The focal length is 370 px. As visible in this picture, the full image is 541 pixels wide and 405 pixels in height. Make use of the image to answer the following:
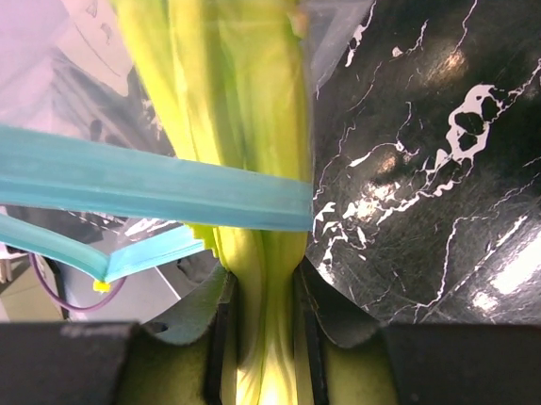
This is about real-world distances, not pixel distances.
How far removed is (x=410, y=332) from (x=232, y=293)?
6.9cm

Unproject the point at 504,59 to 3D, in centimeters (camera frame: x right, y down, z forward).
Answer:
(12.2, -7.4, 19.0)

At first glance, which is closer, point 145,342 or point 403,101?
point 145,342

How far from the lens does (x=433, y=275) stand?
0.789 feet

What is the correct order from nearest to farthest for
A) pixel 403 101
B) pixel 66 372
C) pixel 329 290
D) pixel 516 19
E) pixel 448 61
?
pixel 66 372 < pixel 329 290 < pixel 516 19 < pixel 448 61 < pixel 403 101

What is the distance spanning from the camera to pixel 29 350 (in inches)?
1.27

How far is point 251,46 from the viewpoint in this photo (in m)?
0.105

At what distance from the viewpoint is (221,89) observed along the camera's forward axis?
0.105 metres

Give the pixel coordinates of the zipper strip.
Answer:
(137, 180)

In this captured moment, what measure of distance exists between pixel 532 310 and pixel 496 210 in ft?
0.196

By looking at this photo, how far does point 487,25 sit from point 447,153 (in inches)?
2.72

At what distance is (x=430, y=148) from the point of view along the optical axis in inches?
8.88

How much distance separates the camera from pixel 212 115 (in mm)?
104

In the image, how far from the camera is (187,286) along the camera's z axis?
447mm

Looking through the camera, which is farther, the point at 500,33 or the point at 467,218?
the point at 467,218

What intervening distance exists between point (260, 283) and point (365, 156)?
0.564ft

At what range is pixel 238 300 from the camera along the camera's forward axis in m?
0.091

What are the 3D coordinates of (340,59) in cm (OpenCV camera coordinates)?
(4.8, -9.8, 25.4)
